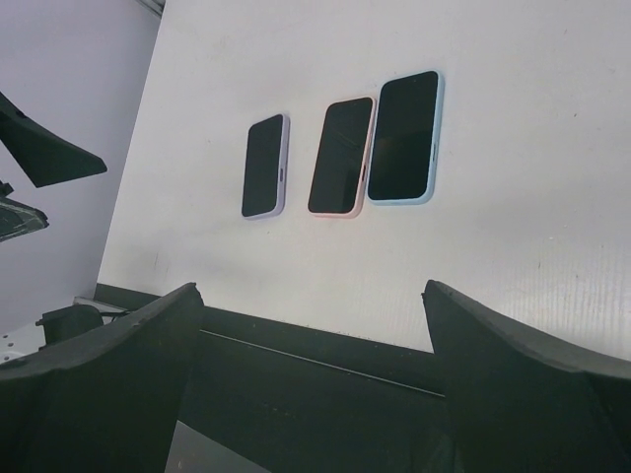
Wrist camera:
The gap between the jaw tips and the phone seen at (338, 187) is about 12.4 inches.
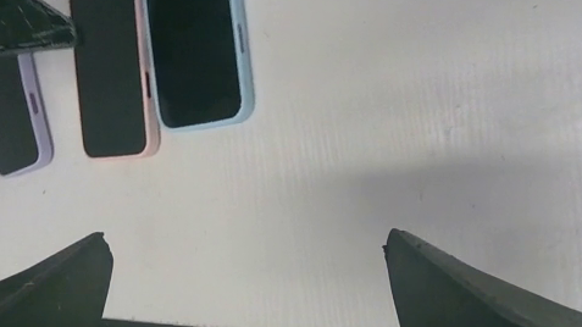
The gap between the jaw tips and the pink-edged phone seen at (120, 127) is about 9.5 inches.
